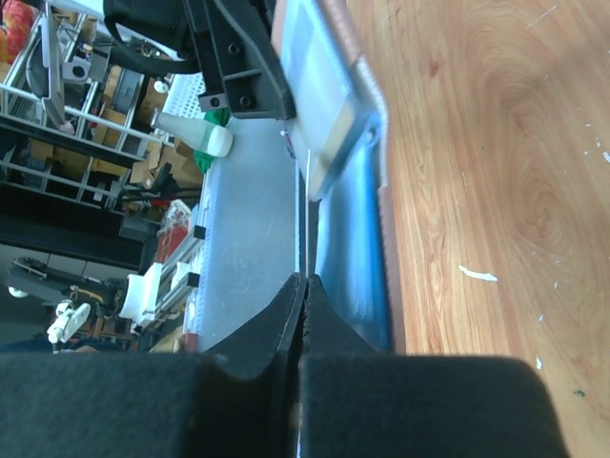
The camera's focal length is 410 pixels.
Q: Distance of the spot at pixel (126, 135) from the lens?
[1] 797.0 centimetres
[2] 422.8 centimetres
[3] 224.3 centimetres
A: 2
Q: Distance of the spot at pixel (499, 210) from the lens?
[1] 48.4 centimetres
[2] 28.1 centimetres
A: 2
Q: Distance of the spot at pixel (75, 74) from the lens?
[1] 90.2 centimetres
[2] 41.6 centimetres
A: 1
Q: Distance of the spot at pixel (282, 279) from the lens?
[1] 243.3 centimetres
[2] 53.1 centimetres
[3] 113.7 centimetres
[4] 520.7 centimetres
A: 2
